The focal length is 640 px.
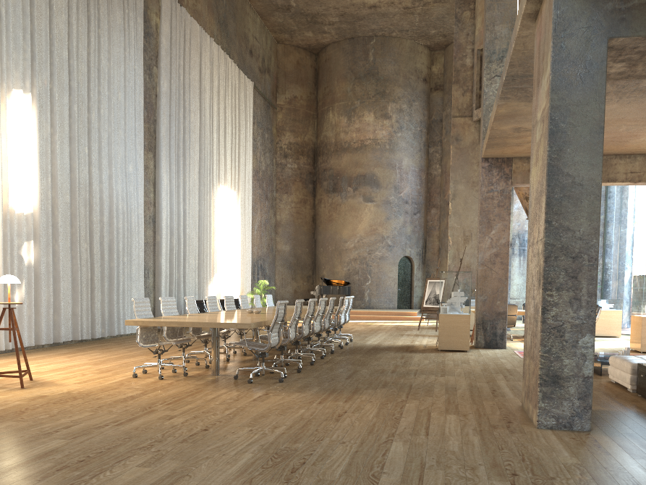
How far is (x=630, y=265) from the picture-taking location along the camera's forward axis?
27705mm

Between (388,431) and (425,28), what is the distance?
2407 centimetres

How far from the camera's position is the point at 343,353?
37.5 feet

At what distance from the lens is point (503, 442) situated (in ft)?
15.7

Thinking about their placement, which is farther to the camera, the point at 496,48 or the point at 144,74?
the point at 144,74

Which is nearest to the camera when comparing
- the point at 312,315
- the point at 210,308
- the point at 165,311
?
the point at 165,311

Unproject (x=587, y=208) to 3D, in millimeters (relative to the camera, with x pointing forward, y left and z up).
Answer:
(5382, -2208, 283)

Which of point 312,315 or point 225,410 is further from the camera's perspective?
point 312,315

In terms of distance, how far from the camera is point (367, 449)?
4514 millimetres

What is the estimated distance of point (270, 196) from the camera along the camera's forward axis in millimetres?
27316

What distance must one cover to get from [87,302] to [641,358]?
10188 millimetres

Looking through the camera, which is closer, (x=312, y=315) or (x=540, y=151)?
(x=540, y=151)

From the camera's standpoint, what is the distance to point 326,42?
93.1 ft

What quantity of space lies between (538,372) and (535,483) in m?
1.75

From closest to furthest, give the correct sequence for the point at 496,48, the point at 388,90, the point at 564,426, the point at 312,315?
the point at 564,426 < the point at 312,315 < the point at 496,48 < the point at 388,90

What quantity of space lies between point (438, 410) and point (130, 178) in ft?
35.8

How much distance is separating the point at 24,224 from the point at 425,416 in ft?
27.4

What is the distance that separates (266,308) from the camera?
13.1 metres

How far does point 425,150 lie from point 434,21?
509 centimetres

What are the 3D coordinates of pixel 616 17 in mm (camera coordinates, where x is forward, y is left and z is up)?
(5459, -2394, 1810)

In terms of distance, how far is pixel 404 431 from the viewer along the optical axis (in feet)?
16.9

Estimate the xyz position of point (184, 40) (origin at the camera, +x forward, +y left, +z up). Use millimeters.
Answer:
(18295, 3772, 5429)

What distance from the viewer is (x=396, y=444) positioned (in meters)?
4.70
